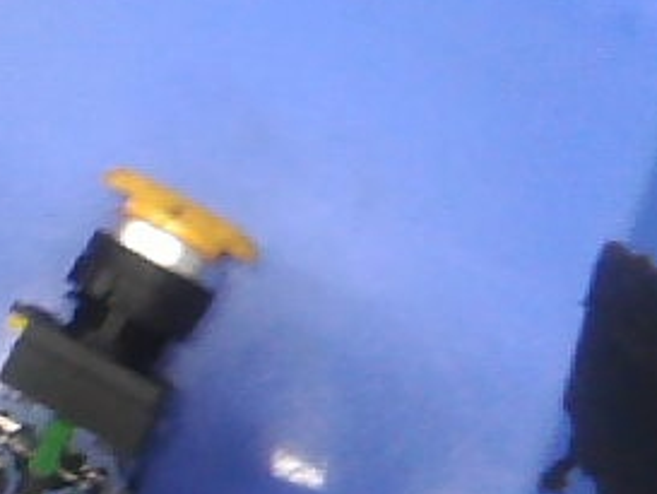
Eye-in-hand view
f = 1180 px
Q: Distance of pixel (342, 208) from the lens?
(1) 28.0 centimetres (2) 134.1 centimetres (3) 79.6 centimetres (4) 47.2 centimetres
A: 1
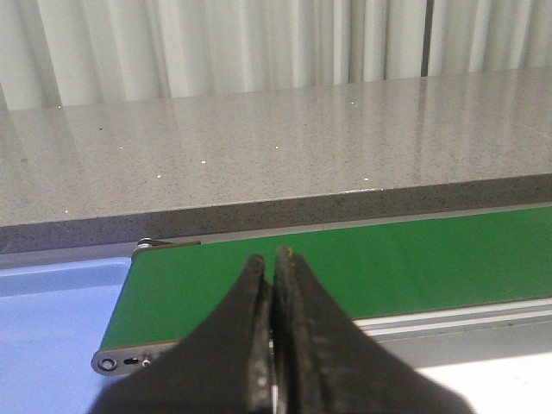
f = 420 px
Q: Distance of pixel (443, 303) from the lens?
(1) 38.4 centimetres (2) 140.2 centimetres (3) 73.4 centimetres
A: 1
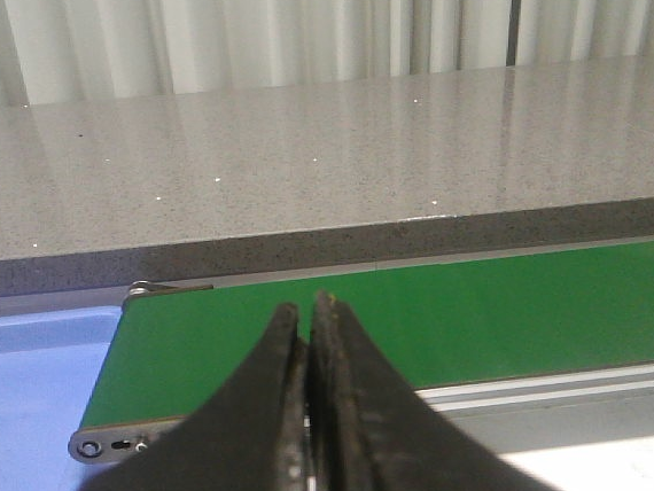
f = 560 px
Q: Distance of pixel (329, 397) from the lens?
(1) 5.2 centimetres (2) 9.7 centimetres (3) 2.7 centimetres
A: 2
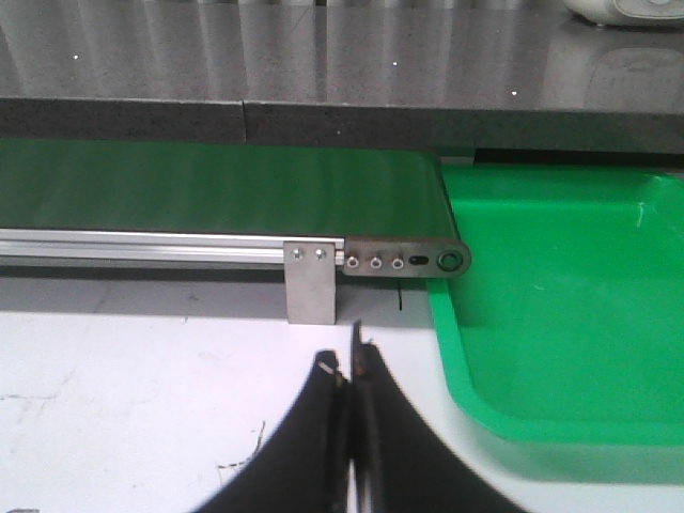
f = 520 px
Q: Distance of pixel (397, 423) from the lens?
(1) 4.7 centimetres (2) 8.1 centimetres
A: 2
